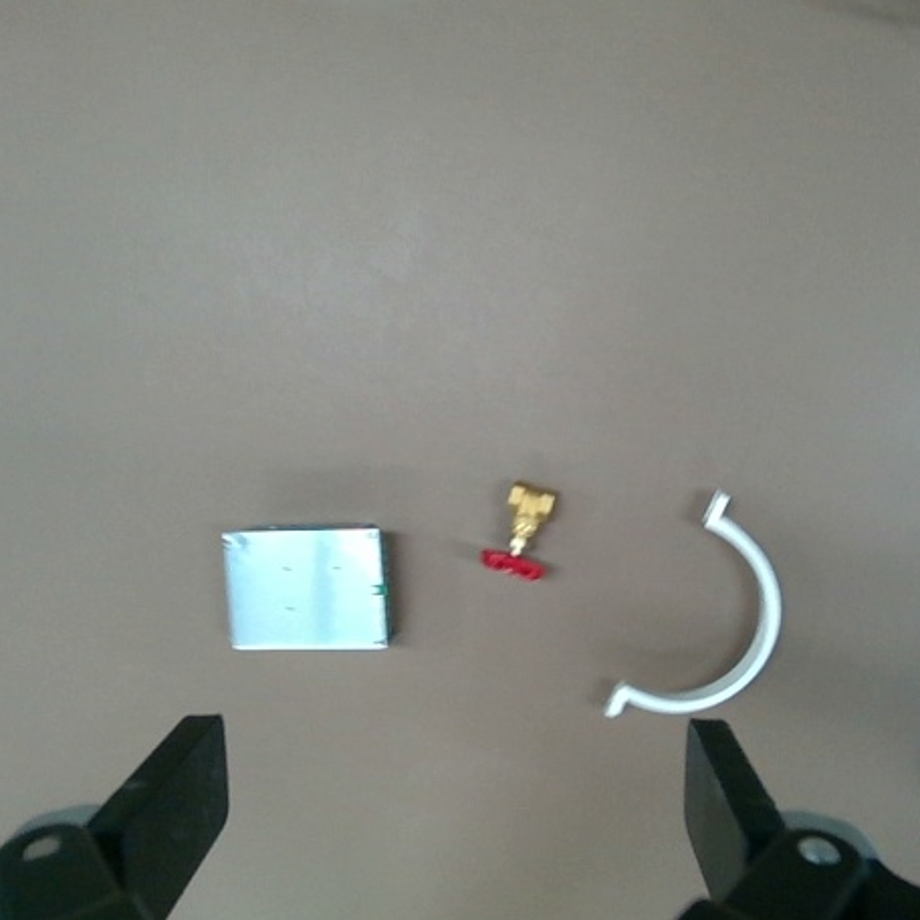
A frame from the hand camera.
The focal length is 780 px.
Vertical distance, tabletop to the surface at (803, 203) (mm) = 0
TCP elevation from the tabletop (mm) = 482
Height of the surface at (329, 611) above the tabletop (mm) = 37
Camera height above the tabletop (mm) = 638
